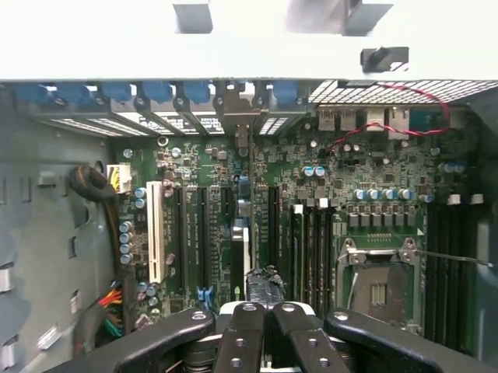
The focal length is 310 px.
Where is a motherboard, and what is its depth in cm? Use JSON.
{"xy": [310, 206], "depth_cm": 25.4}
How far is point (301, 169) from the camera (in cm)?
27.0
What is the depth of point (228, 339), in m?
0.086
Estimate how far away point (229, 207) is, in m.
0.268
